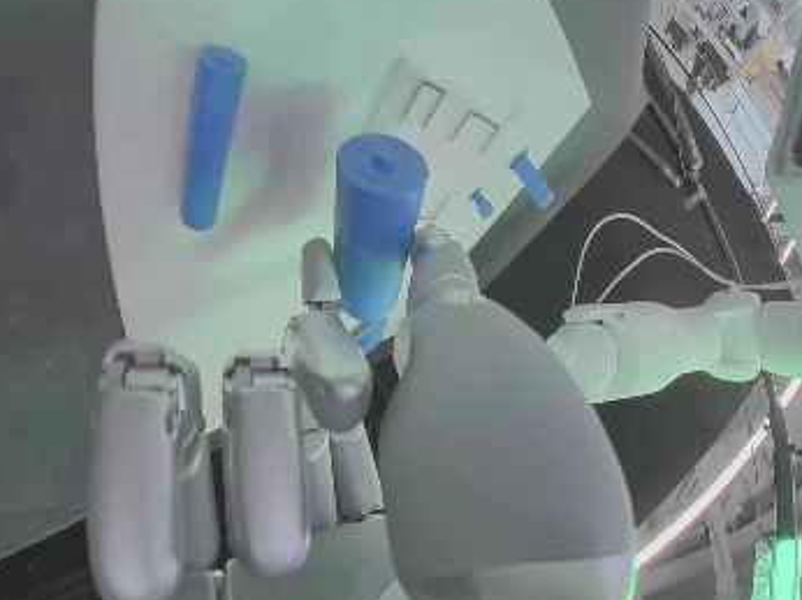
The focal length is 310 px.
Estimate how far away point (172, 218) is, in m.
0.100
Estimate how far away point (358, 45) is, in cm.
9.5
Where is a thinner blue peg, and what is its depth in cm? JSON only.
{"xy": [212, 133], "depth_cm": 7.4}
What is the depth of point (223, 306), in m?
0.163
